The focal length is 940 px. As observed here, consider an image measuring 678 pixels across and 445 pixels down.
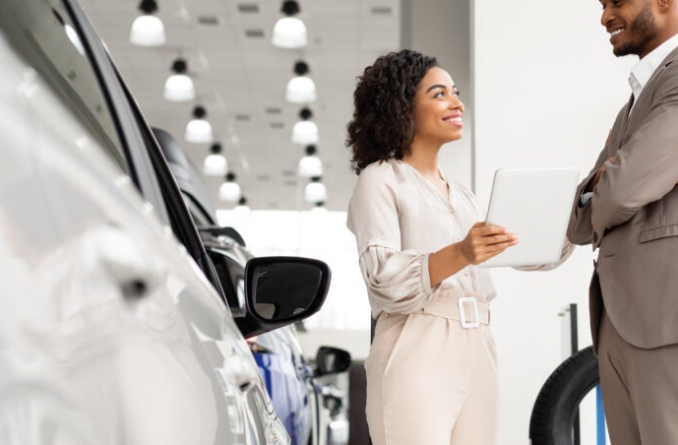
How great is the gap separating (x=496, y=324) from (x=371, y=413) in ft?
7.63

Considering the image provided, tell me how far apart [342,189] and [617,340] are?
1843cm

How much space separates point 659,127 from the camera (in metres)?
2.04

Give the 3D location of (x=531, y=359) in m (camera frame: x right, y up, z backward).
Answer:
(0.92, -0.66, -4.53)

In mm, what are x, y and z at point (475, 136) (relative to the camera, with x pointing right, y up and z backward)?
(677, 426, -4665)

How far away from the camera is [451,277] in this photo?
238 centimetres

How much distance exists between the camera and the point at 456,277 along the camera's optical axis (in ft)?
7.86

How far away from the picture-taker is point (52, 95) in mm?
704

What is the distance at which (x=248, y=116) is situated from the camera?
14.9 meters

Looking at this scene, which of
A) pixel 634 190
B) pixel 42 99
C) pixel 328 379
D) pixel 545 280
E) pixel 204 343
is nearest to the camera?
pixel 42 99

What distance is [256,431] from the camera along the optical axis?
122cm

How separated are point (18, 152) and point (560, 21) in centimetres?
454

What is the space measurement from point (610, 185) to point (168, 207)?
1070 millimetres

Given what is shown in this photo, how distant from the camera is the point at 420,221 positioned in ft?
7.84

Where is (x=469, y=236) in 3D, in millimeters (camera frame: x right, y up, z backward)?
(296, -32, -2131)

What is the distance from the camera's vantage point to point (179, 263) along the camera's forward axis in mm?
920

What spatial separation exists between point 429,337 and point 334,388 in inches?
353

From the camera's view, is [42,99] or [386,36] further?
[386,36]

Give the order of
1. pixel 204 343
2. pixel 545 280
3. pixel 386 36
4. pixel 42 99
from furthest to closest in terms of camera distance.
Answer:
1. pixel 386 36
2. pixel 545 280
3. pixel 204 343
4. pixel 42 99

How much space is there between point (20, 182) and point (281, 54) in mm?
11778

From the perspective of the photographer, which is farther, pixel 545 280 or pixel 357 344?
pixel 357 344

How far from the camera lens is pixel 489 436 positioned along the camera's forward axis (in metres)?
2.31

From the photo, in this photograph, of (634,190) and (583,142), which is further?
(583,142)
